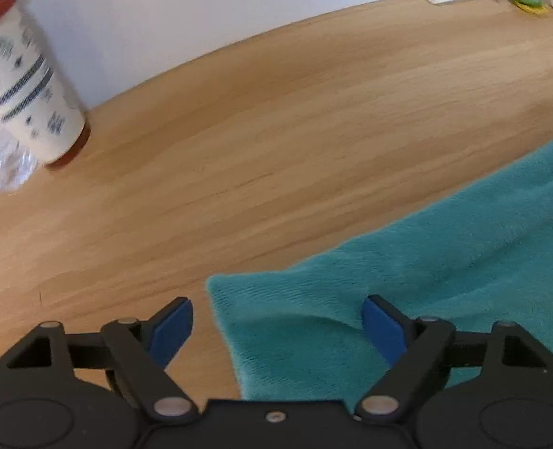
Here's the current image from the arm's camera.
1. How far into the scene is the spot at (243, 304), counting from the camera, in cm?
I'd estimate 18.0 cm.
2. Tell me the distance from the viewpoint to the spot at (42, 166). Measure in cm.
Roughly 32.4 cm from the viewpoint.
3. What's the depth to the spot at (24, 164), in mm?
312 mm, roughly.
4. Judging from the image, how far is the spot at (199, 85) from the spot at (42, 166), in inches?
About 7.8 in, straight-line.
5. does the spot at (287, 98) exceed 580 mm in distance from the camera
No
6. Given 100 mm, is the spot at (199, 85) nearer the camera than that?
No
